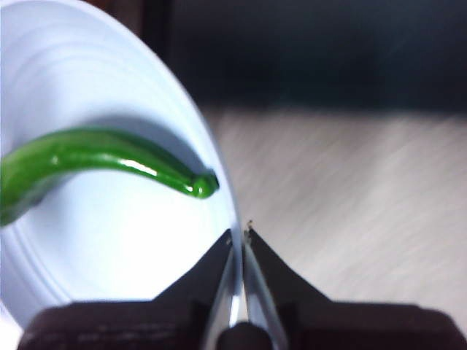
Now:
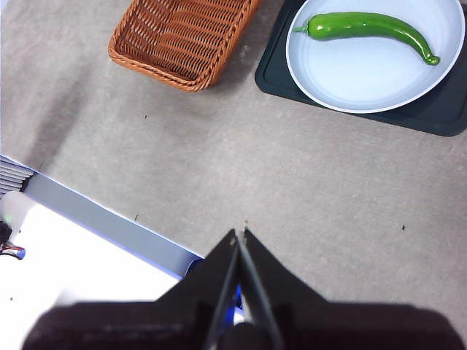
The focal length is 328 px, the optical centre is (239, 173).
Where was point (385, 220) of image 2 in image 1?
hidden
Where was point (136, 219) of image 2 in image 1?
hidden
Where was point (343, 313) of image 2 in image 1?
on the gripper
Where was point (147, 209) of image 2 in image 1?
hidden
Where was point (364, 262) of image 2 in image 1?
out of view
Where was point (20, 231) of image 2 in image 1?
out of view
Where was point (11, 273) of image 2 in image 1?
out of view
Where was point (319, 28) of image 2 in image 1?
out of view
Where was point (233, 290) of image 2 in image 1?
on the gripper
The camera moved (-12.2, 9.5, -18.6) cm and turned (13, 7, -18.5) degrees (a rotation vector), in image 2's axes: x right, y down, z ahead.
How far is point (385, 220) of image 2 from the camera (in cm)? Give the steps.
In image 1: hidden, so can't triangulate
Depth by eye ≈ 36.8 cm
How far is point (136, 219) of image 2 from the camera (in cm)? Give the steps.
In image 1: hidden, so can't triangulate
Depth by eye ≈ 47.6 cm
